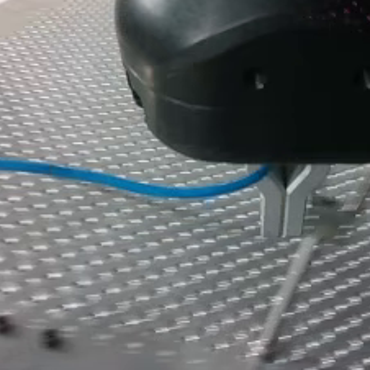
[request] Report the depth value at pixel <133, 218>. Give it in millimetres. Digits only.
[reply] 401
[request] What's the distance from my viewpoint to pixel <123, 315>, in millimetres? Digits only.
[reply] 326
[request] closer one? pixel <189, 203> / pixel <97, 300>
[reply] pixel <97, 300>
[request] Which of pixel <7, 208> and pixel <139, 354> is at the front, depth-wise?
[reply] pixel <139, 354>
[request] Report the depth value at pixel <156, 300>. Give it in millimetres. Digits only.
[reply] 339
